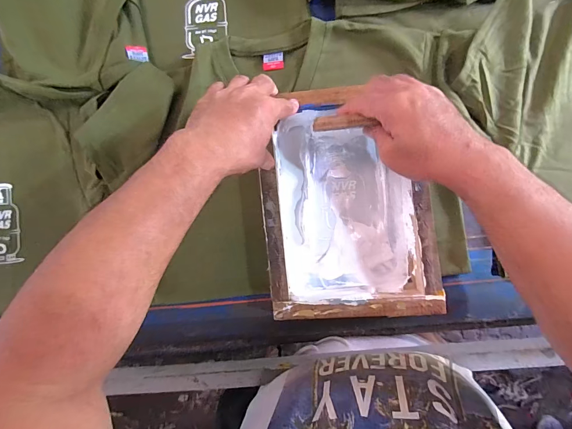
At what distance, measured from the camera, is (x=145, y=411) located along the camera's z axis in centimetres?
141.9

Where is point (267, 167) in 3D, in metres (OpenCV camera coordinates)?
(-0.025, -0.064, 0.437)

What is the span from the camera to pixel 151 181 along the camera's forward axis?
0.924ft

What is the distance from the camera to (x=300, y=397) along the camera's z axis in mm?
343

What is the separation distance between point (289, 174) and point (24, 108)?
1.394 ft

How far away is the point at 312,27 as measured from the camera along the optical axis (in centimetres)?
46.3

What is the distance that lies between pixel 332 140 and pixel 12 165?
0.51m

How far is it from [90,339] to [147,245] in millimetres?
78

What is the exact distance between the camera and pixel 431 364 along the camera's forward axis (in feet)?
1.24

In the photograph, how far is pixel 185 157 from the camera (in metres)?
0.29

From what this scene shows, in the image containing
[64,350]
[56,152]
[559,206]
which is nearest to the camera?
[64,350]

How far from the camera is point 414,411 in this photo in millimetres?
301

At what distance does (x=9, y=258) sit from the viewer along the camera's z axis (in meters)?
0.51

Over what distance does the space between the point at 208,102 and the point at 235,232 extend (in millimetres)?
196

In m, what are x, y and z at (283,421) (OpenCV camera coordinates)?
(-0.002, 0.201, 0.316)

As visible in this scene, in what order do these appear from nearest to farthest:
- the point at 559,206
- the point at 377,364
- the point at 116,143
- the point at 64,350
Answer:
the point at 64,350
the point at 559,206
the point at 377,364
the point at 116,143

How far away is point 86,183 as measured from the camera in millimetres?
508

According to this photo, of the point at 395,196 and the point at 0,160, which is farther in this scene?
the point at 0,160

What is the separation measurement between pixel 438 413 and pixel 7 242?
63.0 centimetres

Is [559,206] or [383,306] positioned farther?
[383,306]

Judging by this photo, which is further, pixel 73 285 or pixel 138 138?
pixel 138 138

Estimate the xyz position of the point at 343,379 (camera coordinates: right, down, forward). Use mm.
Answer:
(63, 181, 357)

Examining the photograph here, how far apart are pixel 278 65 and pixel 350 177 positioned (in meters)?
0.20
